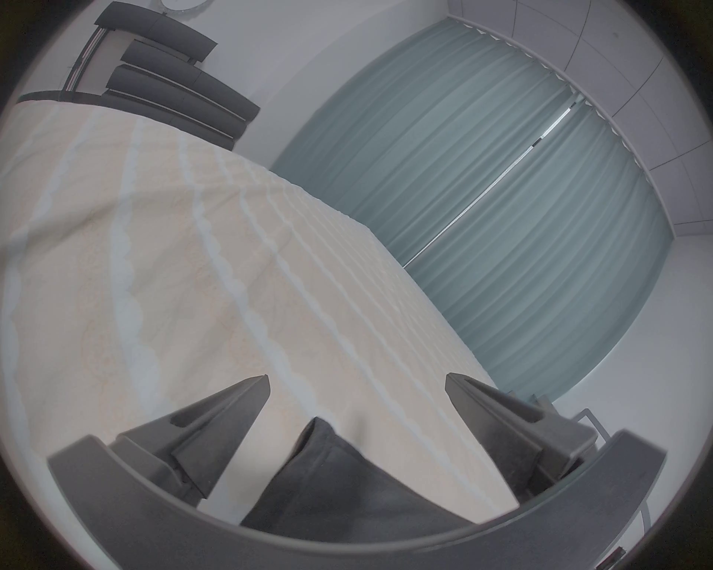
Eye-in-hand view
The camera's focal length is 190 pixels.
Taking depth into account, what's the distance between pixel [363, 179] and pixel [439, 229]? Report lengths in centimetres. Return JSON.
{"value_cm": 68.1}
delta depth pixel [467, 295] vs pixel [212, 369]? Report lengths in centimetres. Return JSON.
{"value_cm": 110.1}
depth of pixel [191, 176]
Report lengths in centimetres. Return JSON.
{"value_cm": 16.4}
